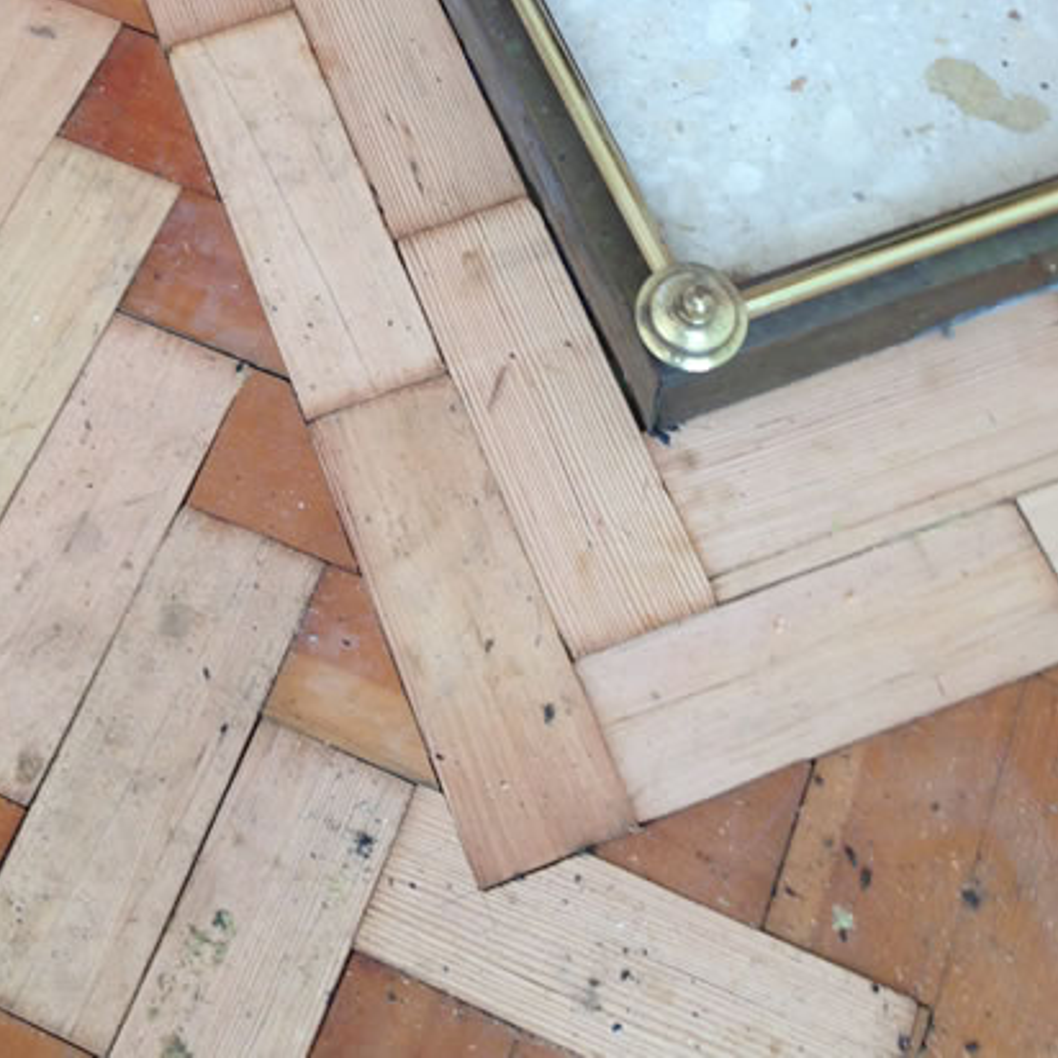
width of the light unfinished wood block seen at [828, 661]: 7.3 centimeters.
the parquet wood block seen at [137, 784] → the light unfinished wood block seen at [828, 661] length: 30.2 centimeters.
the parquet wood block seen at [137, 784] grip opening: 7.2 centimeters.
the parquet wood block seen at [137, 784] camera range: 63.7 centimeters.
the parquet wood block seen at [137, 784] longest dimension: 23.1 centimeters.
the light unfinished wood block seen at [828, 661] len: 20.4 centimeters.
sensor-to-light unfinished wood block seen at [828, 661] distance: 63.6 centimeters.
